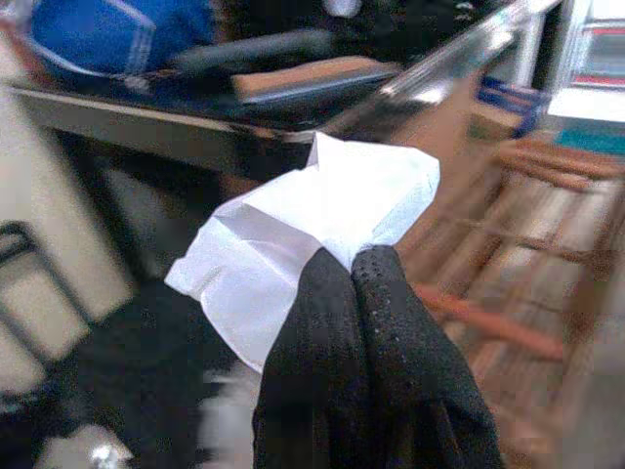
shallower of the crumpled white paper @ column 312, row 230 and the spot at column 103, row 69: The crumpled white paper @ column 312, row 230.
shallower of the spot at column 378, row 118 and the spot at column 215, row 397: The spot at column 378, row 118.
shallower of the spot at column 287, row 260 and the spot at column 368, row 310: The spot at column 368, row 310.
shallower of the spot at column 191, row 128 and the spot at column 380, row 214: The spot at column 380, row 214.
